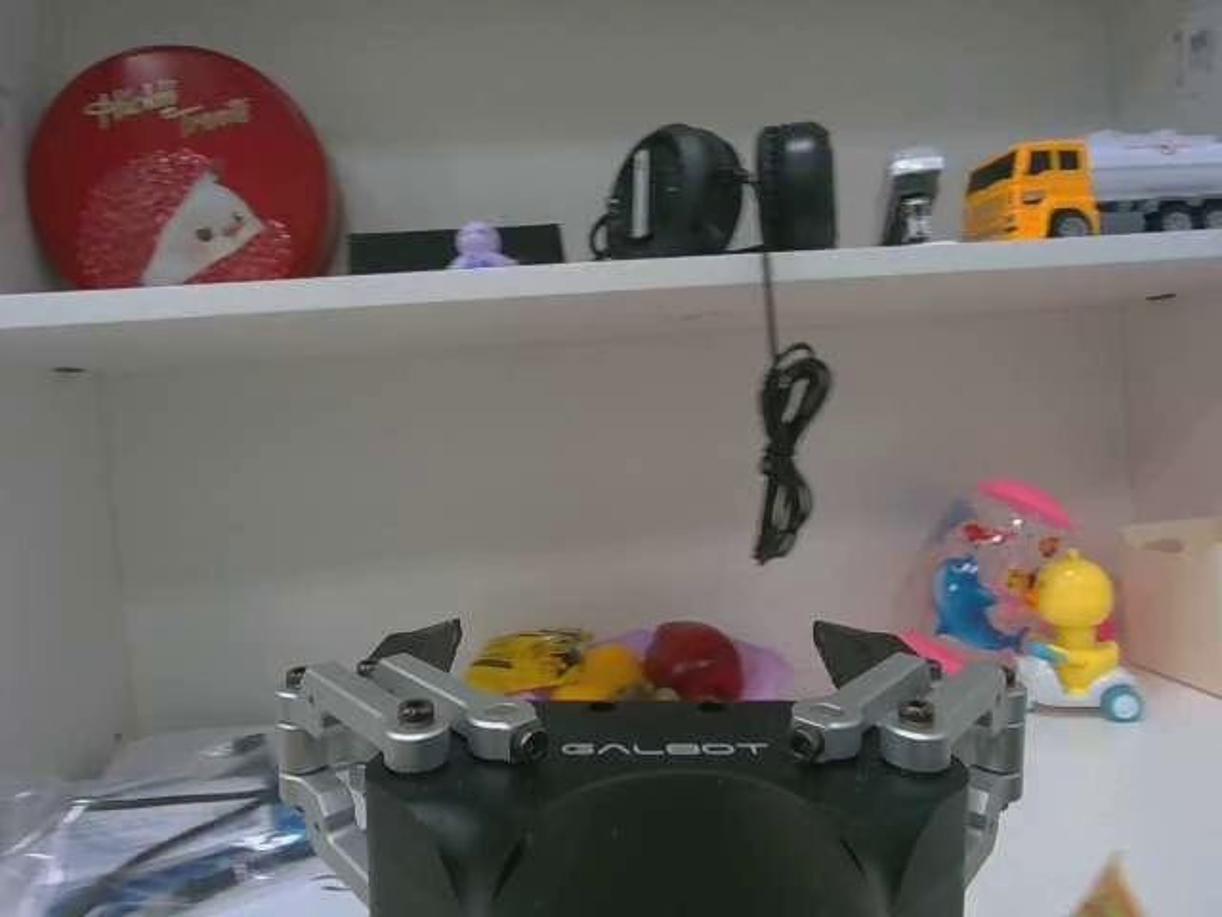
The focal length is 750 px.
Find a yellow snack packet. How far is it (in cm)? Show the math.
Pixel: (527, 660)
Edges: (469, 669), (580, 653)
Apparent span = √((580 − 469)² + (669 − 653)²) = 112 px
Physical span ≈ 8.5 cm
Distance from the camera = focal length × physical span ÷ apparent span = 750 × 8.5 ÷ 112 = 56.9 cm
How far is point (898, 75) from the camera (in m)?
0.685
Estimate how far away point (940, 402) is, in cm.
69.9
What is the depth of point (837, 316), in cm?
61.7
